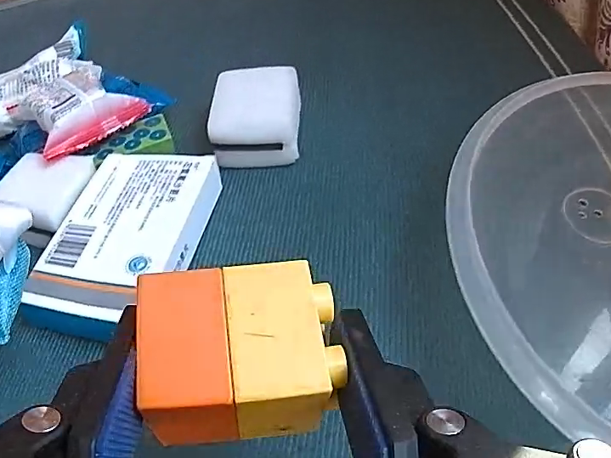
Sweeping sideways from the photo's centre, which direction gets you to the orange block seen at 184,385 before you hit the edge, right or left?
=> Left.
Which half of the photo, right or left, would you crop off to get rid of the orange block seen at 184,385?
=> Left.
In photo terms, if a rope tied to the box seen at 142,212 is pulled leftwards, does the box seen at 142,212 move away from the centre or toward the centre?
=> Away from the centre.
